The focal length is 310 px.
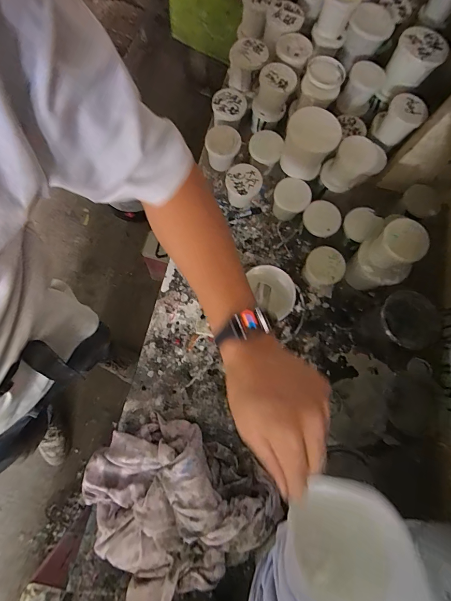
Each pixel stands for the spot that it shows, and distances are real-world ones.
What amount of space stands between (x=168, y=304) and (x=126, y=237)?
2.732 feet

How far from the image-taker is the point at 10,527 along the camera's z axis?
111.0 cm

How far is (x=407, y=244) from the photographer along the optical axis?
515mm

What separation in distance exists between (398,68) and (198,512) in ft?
2.83

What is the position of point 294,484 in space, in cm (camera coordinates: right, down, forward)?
(5.8, 15.6, 28.4)

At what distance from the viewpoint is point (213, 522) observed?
0.46 meters

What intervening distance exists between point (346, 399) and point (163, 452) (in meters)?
0.34

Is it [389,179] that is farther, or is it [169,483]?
[389,179]

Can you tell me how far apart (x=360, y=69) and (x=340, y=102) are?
0.07 m

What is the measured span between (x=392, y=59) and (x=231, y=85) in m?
0.33

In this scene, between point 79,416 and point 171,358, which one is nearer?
point 171,358

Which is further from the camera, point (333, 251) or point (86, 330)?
point (333, 251)

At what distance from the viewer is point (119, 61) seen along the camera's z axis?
228 millimetres

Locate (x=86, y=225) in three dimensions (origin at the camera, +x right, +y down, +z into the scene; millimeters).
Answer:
(-617, -338, 1346)

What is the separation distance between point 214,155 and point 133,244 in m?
0.82

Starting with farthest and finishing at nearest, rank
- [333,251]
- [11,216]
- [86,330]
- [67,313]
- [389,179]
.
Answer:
1. [389,179]
2. [333,251]
3. [86,330]
4. [67,313]
5. [11,216]

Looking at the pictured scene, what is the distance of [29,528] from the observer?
1.12 meters

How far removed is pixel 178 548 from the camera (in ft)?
1.59

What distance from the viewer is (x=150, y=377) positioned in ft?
1.98

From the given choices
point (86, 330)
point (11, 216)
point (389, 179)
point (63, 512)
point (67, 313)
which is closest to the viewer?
point (11, 216)

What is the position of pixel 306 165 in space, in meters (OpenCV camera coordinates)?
(0.151, -0.254, 0.579)

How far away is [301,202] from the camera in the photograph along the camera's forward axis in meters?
0.62

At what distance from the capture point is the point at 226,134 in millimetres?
628
